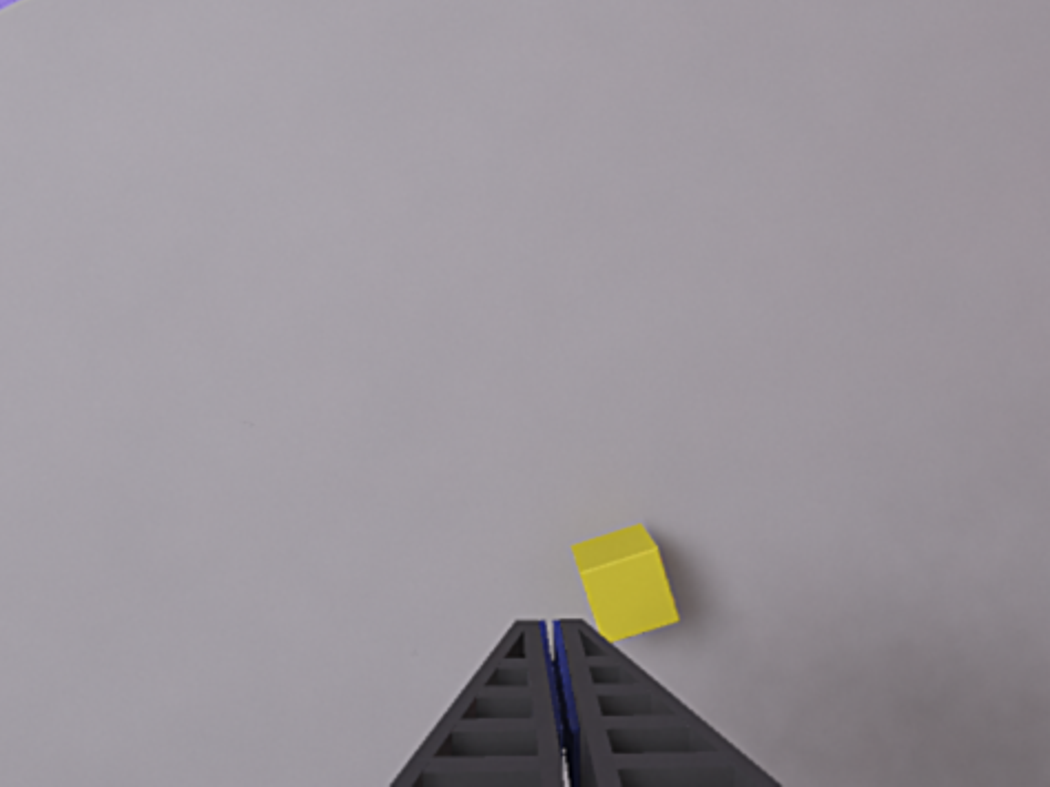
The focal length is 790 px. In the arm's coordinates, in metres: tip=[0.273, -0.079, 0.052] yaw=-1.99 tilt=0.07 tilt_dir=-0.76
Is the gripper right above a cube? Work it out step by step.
Cube: pixel (625, 584)
Spot straight below the gripper: (517, 501)
Gap right in the picture ≈ 0.028 m
Gap up in the picture ≈ -0.017 m
Picture right, in the arm's axes = (cos(yaw), sin(yaw)) = (cos(-1.99), sin(-1.99)) = (-0.407, -0.913)
Picture up, in the arm's axes = (-sin(yaw), cos(yaw)) = (0.913, -0.407)
Move = gap right × picture right + gap up × picture up = 0.028 × (-0.407, -0.913) + (-0.017) × (0.913, -0.407) = (-0.027, -0.019) m
Goal = tip + move = (0.273, -0.079) + (-0.027, -0.019) = (0.246, -0.098) m
Length of the move = √((-0.027)² + (-0.019)²) = 0.033 m
Lined up (within 0.02 m)? 0.033 ≥ 0.02, so no
